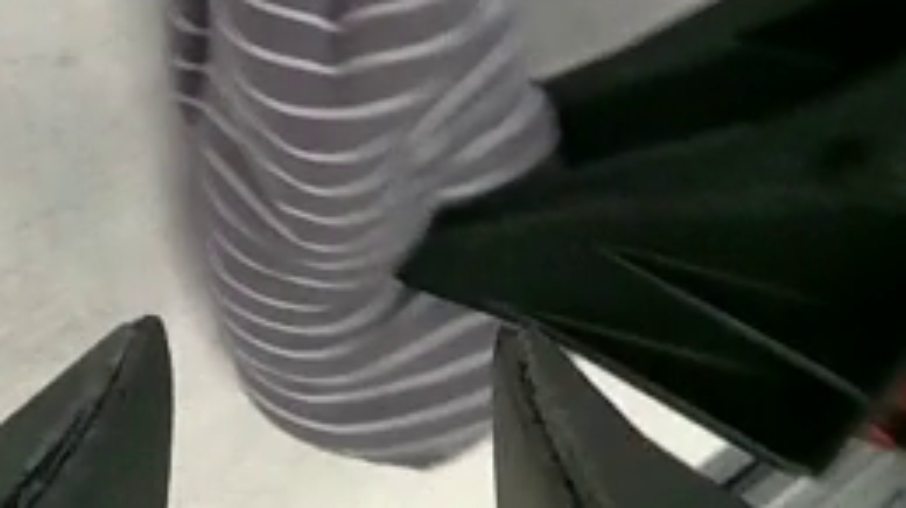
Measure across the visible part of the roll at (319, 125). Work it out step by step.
Physical size ≈ 6.4 cm
Edges: (182, 145), (543, 95)
Size in pixels = √((543 - 182)² + (145 - 95)²) = 364 px
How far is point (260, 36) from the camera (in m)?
0.207
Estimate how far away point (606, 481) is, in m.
0.097
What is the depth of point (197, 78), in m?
0.236
